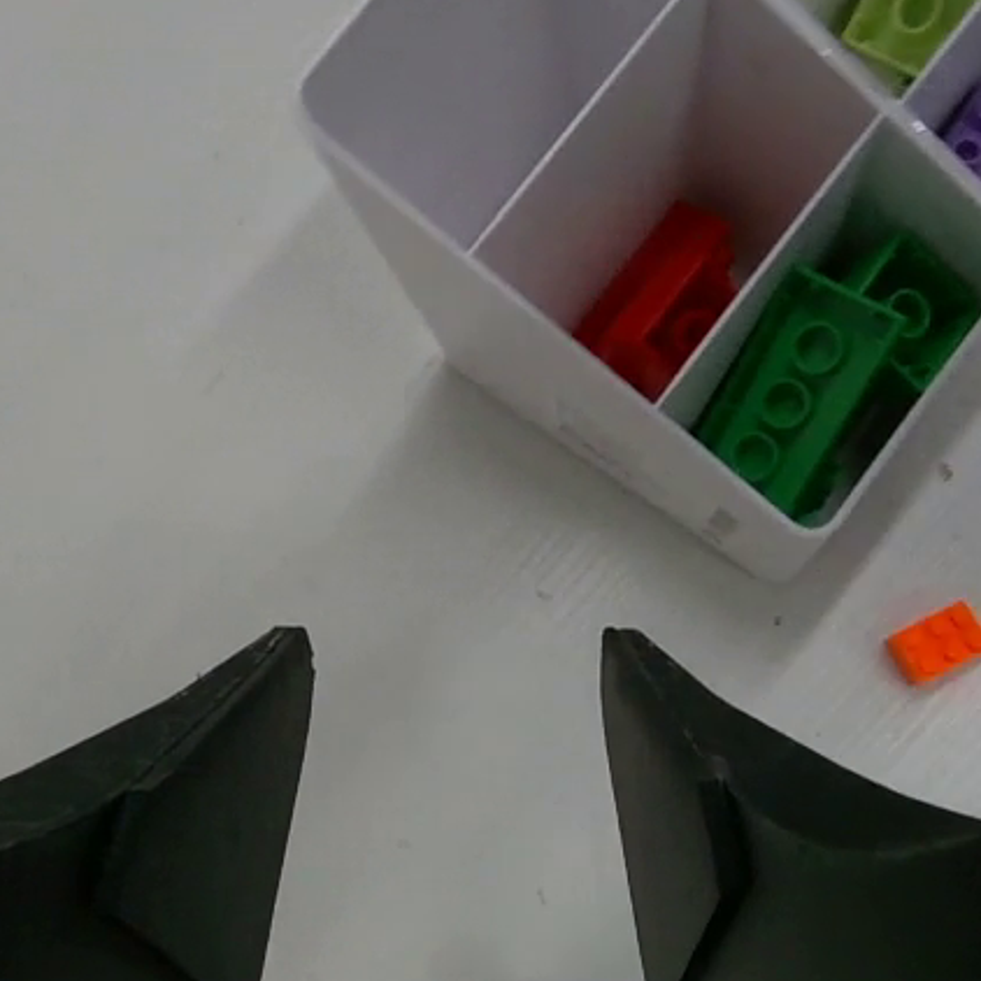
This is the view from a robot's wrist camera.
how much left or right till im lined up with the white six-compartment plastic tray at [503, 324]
1.1 centimeters to the right

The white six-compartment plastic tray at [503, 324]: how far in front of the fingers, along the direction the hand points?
Approx. 10.2 centimeters

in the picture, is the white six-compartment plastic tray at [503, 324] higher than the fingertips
Yes

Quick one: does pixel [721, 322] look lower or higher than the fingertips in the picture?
Higher

